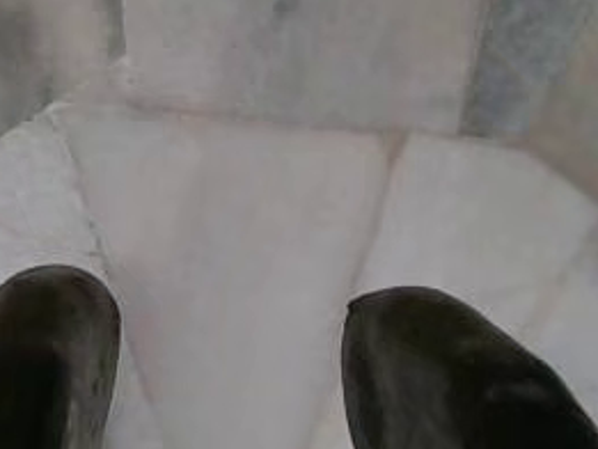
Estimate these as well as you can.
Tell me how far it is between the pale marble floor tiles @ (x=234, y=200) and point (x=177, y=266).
2.4 in.

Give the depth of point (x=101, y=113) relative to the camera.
25.0 in.

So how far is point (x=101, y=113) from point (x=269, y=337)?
7.7 in.

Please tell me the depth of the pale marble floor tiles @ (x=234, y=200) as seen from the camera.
25.6 in.

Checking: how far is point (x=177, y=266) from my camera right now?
25.2 in.

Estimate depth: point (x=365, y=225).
26.2 in.

